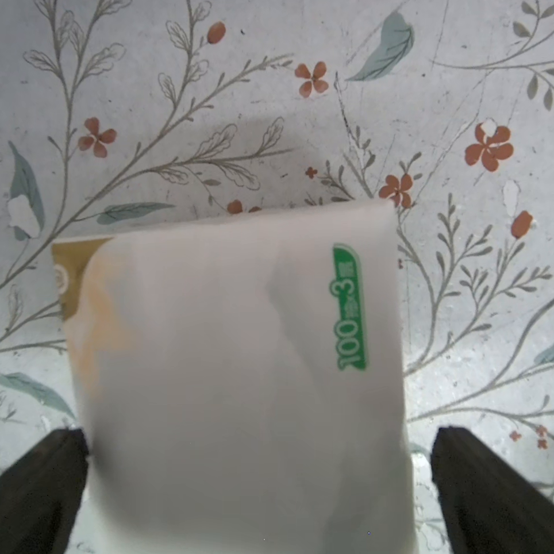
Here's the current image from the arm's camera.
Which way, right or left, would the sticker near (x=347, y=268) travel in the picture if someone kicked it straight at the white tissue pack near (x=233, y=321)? Left
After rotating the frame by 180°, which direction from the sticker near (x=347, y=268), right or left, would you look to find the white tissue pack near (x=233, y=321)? Right
